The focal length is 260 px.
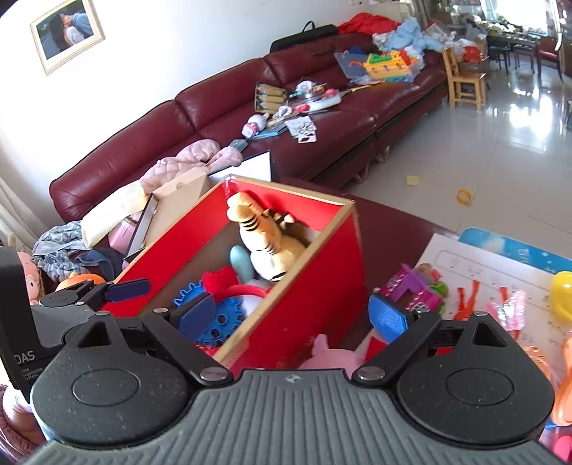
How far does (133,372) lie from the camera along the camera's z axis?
49mm

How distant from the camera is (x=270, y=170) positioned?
2.367ft

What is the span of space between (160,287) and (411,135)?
1.970 metres

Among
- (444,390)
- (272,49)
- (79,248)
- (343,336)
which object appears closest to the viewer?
(444,390)

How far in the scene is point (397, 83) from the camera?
1.607 meters

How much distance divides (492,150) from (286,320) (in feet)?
6.126

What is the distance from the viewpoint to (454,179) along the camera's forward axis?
1.311 m

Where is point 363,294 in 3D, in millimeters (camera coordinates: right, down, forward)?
(122, 110, 448)

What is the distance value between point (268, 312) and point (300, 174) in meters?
0.959

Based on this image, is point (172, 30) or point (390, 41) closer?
point (172, 30)

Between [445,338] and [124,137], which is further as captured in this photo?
[124,137]

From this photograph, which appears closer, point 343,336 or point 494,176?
point 343,336

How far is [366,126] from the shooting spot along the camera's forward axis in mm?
1331

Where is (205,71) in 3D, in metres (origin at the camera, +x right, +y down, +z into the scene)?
(-0.591, -1.075, 1.490)

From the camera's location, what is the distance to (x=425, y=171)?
143.8 centimetres

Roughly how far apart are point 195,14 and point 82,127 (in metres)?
1.055

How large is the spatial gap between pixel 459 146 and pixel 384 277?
1.570 meters

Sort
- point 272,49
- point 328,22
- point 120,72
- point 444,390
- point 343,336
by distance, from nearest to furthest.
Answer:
point 444,390
point 343,336
point 120,72
point 272,49
point 328,22

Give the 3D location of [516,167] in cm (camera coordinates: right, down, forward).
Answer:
(139.6, -40.0, 119.2)

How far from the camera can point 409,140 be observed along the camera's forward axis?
175.1 centimetres

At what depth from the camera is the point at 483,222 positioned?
1.035m

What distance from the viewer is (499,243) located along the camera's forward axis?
1.412 feet

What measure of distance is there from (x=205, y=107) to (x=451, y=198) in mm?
1482
